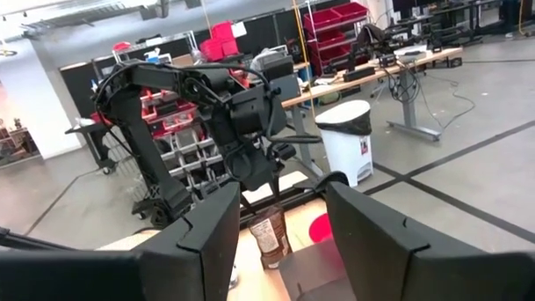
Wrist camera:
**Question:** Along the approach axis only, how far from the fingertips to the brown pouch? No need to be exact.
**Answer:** 35 centimeters

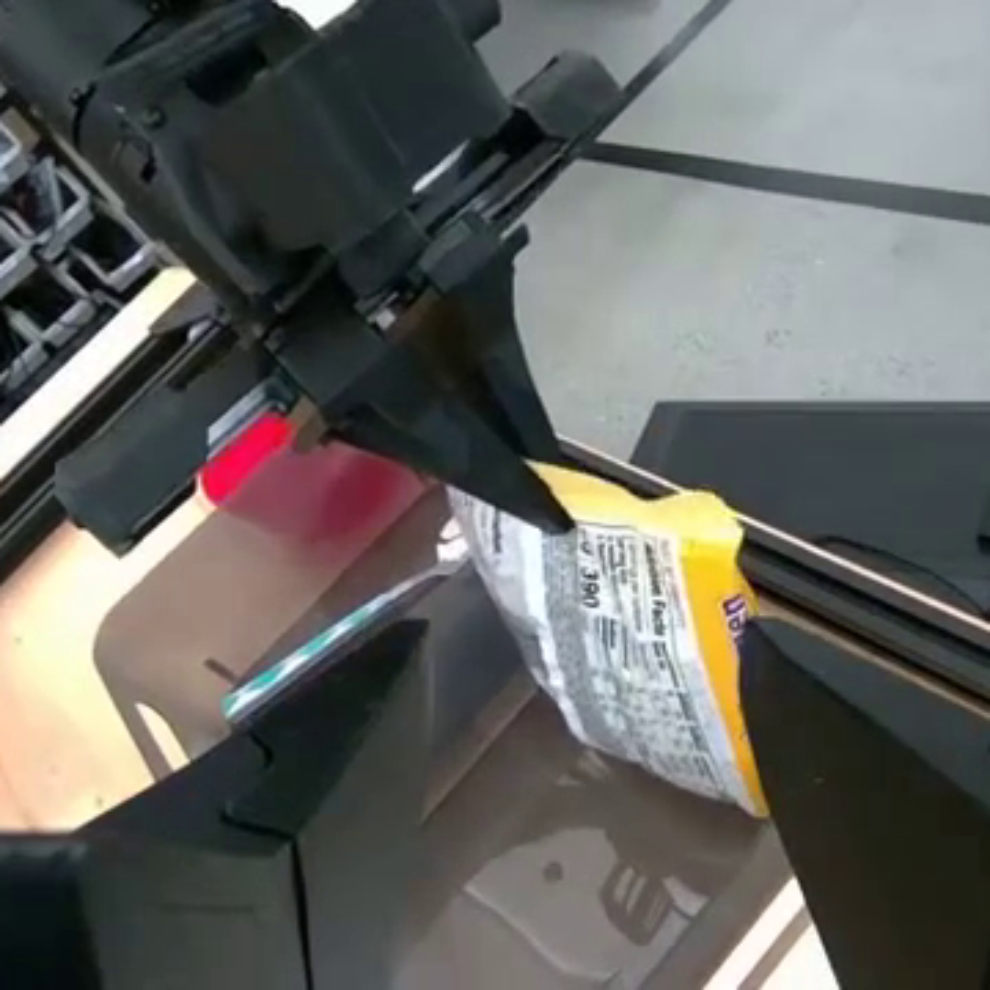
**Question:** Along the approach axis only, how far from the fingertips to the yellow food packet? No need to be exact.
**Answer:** 12 centimeters

